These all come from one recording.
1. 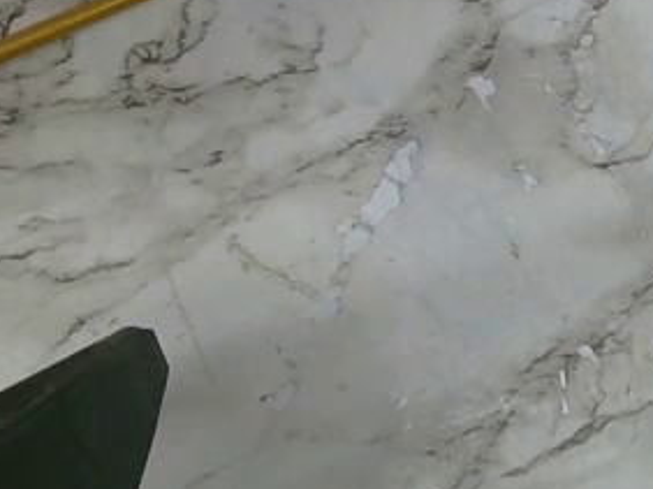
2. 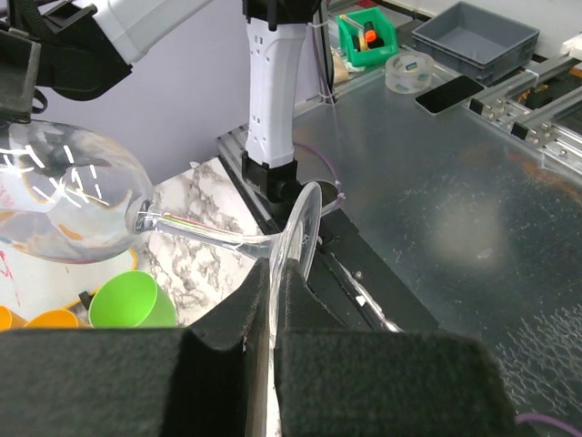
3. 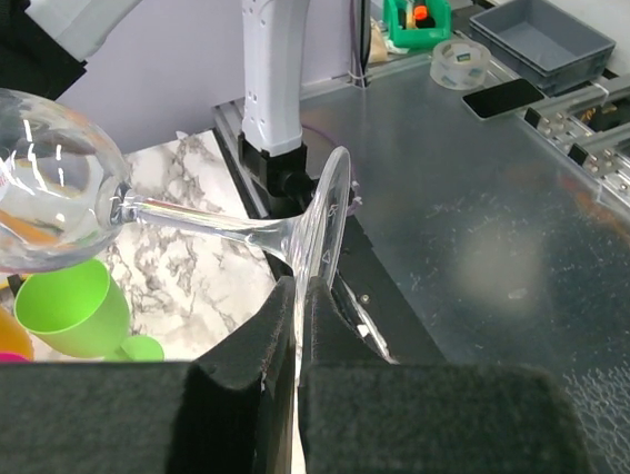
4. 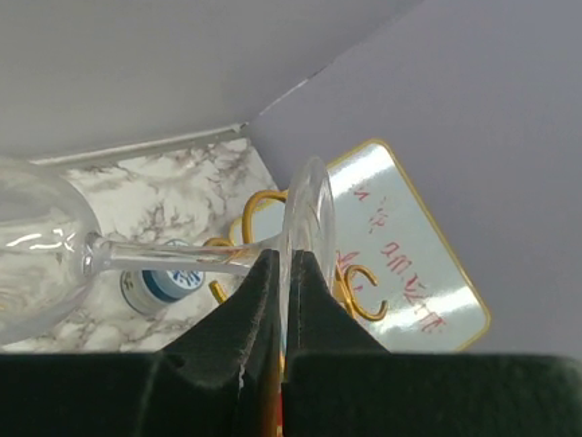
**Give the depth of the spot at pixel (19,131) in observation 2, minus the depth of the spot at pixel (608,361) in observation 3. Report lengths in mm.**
-325 mm

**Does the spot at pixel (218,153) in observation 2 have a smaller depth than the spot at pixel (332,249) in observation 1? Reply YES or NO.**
NO

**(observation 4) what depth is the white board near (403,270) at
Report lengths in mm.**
approx. 802 mm

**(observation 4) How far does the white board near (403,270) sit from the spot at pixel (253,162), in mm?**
approx. 345 mm

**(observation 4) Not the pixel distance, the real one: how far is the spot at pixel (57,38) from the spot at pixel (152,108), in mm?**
approx. 257 mm

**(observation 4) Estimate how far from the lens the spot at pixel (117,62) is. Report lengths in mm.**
approx. 482 mm

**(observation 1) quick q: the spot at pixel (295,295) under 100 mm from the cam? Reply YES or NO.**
NO

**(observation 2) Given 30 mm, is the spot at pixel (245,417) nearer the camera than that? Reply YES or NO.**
NO

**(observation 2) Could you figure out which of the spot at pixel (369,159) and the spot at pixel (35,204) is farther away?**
the spot at pixel (369,159)

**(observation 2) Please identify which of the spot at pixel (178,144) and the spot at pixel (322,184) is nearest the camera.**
the spot at pixel (322,184)

